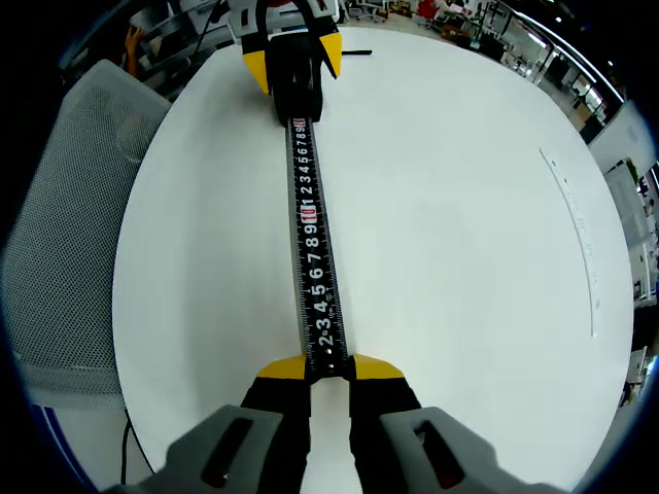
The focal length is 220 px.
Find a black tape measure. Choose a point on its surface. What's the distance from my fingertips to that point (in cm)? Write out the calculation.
Where the fingertips would meet: at (339, 354), depth ≈ 12.5 cm
Black tape measure: at (319, 304), depth ≈ 12.4 cm
Forward = object depth − fingertip depth = 12.4 − 12.5 = -0.1 cm
Right of the fingertips ≈ -1.1 cm
Down from the fingertips ≈ -3.3 cm
Distance = √(forward² + right² + down²) = √((-0.1)² + (-1.1)² + (-3.3)²) = 3.5 cm
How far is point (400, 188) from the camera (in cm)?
15.9
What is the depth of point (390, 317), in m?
0.132
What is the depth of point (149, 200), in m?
0.161
